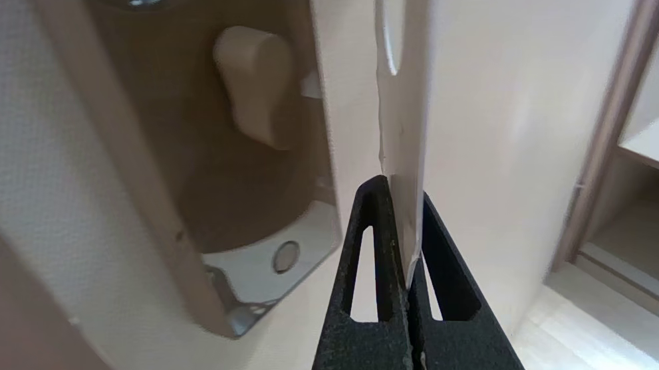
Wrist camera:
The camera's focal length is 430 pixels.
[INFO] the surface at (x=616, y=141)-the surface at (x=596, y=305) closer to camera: surface at (x=616, y=141)
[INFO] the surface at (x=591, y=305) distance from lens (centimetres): 109
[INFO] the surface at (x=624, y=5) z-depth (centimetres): 71
